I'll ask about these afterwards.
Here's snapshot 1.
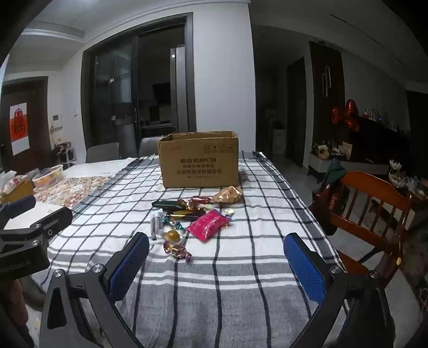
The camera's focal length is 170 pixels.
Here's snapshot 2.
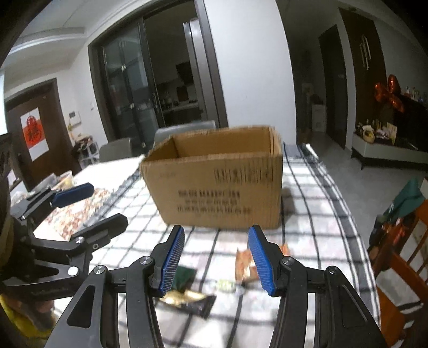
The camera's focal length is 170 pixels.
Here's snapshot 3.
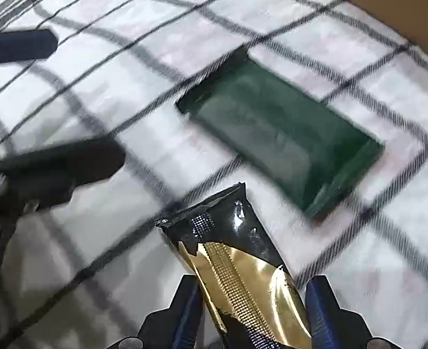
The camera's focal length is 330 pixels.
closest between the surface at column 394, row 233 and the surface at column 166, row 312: The surface at column 166, row 312
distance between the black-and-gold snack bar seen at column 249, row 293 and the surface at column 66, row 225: 0.3 ft
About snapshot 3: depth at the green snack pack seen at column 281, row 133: 0.5 ft
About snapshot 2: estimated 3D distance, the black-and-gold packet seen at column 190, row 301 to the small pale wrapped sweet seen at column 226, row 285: 0.2 ft
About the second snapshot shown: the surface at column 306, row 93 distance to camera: 8.8 ft
